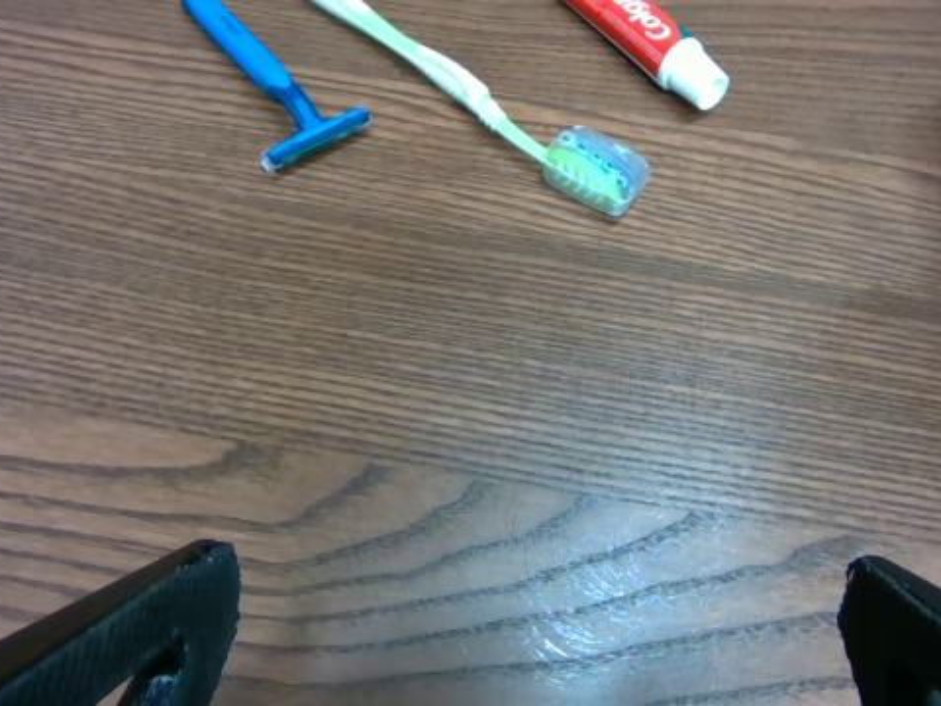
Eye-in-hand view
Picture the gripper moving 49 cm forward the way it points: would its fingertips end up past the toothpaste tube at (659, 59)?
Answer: Yes.
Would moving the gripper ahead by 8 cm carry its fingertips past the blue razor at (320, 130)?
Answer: No.
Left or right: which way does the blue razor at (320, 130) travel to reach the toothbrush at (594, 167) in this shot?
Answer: right
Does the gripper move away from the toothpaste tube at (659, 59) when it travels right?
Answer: No.
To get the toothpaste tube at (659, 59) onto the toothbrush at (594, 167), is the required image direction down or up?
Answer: down
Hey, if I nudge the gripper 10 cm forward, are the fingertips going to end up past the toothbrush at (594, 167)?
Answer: No.
